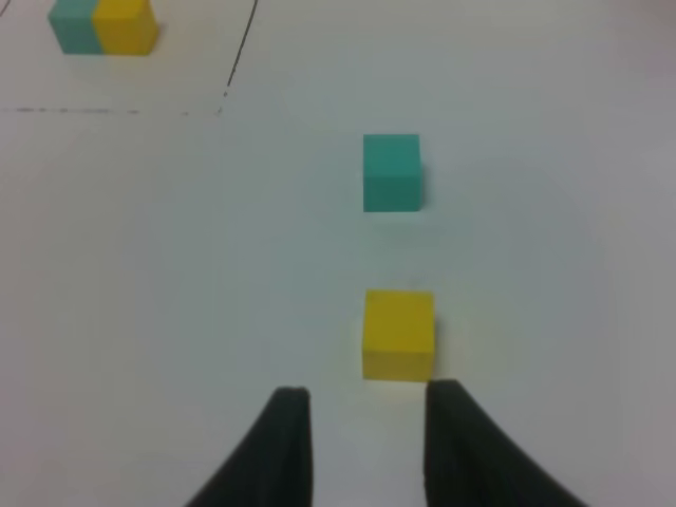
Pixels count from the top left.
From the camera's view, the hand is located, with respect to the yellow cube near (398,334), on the left.
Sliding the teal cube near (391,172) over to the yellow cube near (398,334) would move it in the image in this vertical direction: down.
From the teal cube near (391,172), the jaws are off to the left as seen in the photo.
